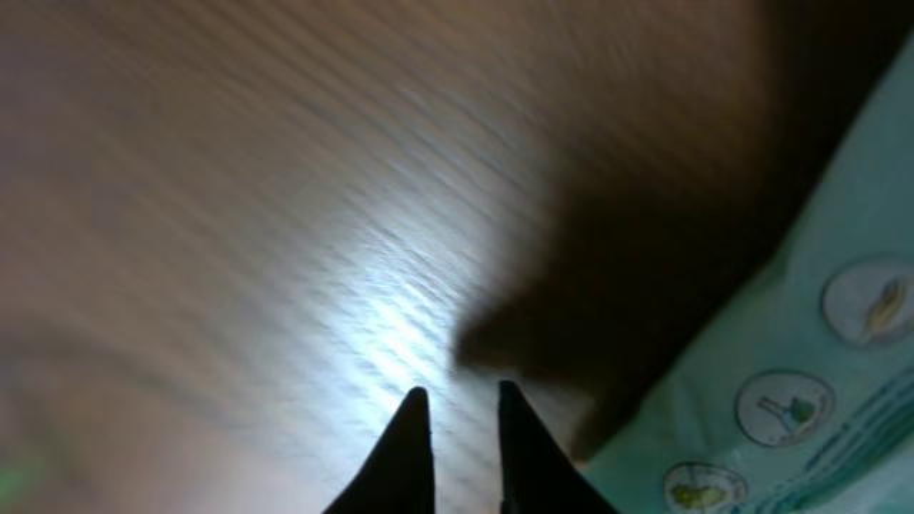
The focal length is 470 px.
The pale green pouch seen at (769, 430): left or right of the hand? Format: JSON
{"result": "right"}

